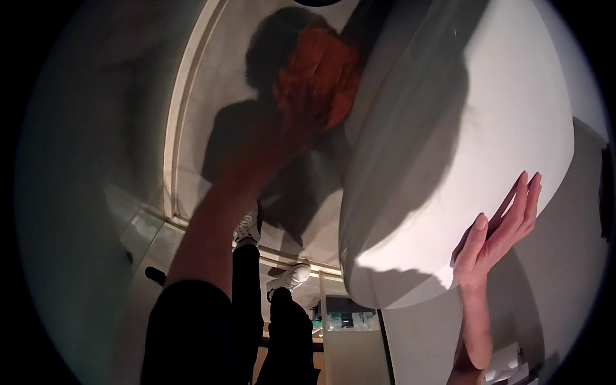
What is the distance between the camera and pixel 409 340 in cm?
58.8

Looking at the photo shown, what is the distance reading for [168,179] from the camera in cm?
55.1

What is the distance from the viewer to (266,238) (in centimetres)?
74.9

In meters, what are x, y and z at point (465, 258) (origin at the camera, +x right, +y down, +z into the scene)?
(0.181, 0.078, 0.175)

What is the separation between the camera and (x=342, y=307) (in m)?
1.04

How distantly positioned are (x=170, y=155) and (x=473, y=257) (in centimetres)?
76.1

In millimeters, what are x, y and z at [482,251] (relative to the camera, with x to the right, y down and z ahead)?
(205, 72, 168)

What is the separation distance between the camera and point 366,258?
187 millimetres

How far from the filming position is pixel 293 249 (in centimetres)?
83.3

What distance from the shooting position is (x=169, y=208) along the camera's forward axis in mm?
631

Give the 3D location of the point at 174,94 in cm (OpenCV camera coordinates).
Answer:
(-39.0, -27.5, 39.6)

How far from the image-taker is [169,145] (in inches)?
18.91

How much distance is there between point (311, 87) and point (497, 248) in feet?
1.64

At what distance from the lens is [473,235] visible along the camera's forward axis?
166 mm
